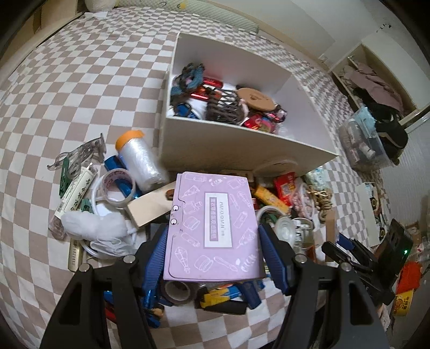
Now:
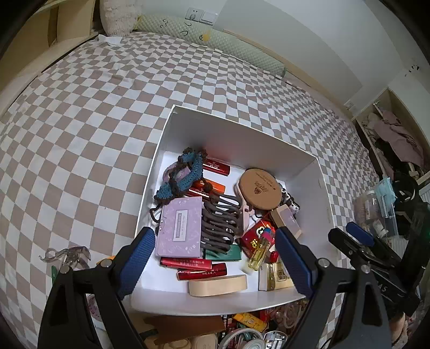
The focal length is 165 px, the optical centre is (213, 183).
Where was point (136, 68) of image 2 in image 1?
[129, 29]
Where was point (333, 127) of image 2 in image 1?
[308, 73]
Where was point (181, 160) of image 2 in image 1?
[186, 69]
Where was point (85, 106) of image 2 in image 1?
[90, 55]
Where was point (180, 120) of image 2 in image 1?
[184, 43]
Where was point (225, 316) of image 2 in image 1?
hidden
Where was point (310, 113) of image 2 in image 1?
[285, 60]
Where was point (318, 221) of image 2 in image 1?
[305, 115]
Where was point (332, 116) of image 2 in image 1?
[307, 66]
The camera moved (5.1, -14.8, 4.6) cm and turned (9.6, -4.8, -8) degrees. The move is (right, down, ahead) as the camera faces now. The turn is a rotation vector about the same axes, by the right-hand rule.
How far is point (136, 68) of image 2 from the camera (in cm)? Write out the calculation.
In image 1: (129, 29)
Lens distortion: too large to triangulate
Estimated depth ~ 38.4 cm
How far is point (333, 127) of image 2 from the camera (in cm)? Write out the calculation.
In image 1: (308, 73)
Lens distortion: too large to triangulate
Estimated depth ~ 74.9 cm
